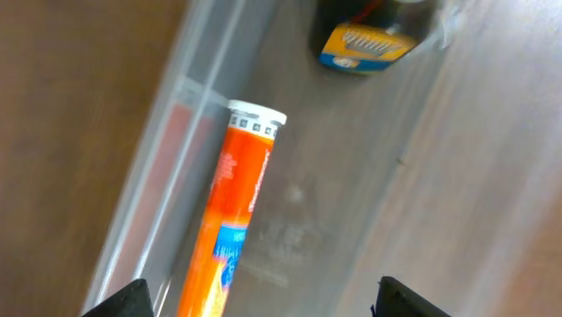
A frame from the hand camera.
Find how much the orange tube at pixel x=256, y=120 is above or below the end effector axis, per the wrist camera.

Up: 2.3 cm.

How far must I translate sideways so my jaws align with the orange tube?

Left: 0.5 cm.

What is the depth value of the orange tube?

~17.9 cm.

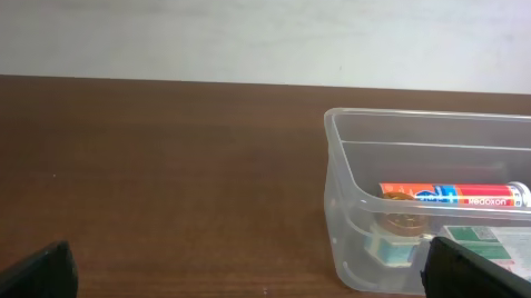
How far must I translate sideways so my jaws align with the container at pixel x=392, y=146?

Right: 13.4 cm.

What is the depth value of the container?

~34.9 cm.

